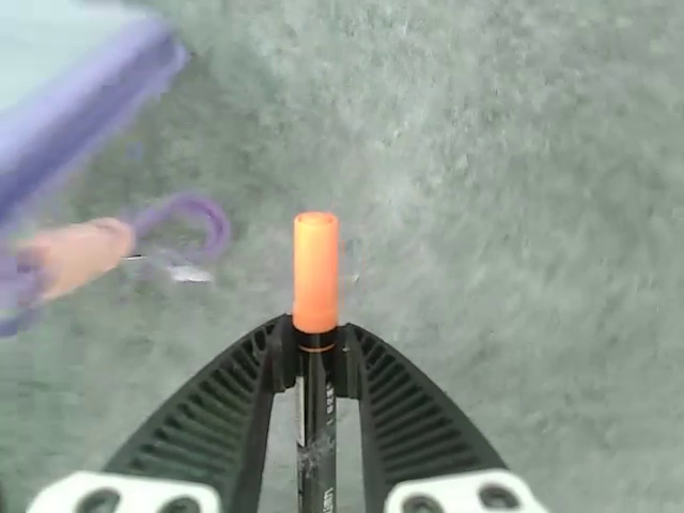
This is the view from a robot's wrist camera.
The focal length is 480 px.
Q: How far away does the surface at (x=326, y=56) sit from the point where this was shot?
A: About 23 cm
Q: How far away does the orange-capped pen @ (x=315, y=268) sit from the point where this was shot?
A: About 12 cm
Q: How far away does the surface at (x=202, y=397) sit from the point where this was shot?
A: About 10 cm
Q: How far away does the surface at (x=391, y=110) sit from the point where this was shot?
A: About 24 cm
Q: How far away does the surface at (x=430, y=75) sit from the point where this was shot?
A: About 24 cm
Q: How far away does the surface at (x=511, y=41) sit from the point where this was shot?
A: About 24 cm
